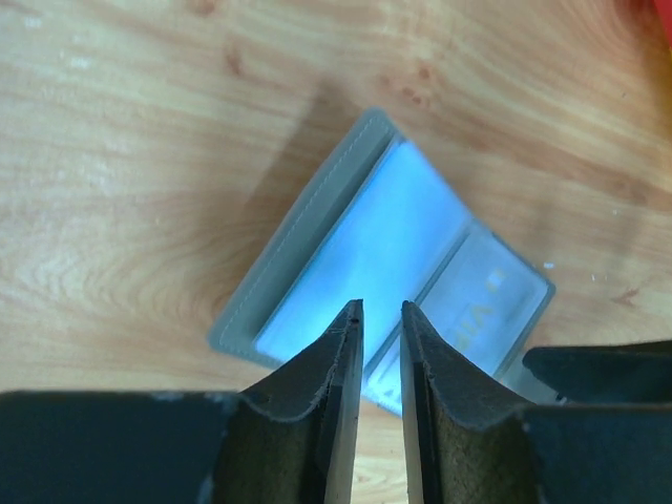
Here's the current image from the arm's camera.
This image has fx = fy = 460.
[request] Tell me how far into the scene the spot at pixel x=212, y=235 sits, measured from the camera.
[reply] 18.2 cm
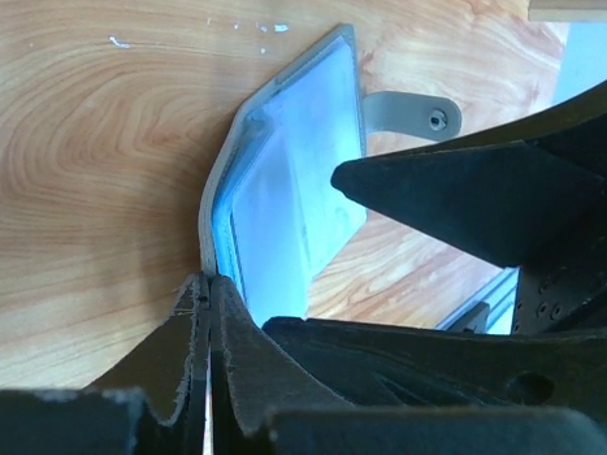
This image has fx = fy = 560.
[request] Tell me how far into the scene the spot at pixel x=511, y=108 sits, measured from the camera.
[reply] 54.7 cm
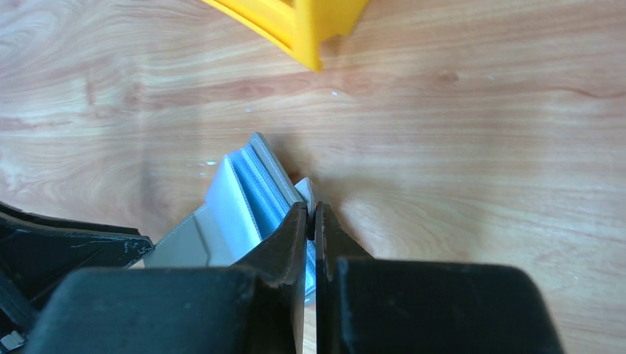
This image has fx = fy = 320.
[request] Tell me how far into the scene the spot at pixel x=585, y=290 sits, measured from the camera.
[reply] 13.1 cm
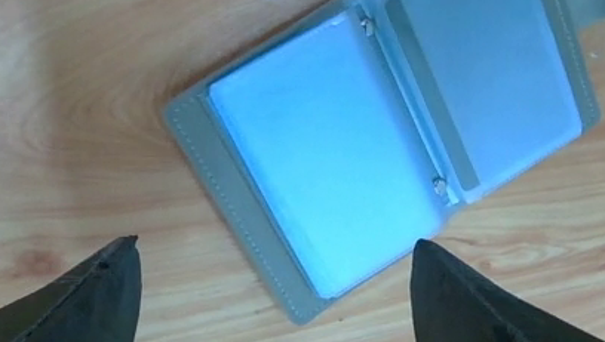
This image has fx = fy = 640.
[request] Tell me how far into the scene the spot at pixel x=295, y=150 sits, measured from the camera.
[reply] 23.0 cm
